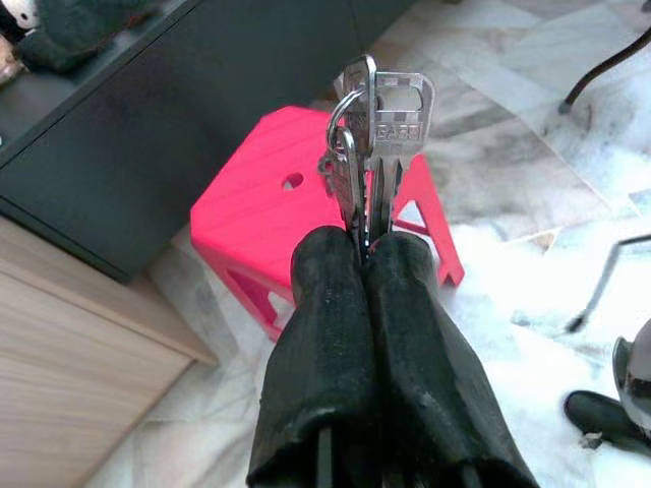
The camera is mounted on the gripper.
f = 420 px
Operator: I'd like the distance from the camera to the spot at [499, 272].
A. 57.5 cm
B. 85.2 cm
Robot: B.
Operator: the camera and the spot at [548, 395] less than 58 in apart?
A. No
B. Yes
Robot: B.
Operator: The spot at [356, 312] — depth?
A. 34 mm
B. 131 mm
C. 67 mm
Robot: C.
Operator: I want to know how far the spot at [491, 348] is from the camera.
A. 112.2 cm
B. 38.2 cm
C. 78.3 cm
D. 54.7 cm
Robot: C.
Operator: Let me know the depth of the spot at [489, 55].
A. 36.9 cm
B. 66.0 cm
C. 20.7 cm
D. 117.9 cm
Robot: D.
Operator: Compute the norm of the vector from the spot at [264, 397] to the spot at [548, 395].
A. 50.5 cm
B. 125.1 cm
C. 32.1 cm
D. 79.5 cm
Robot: D.
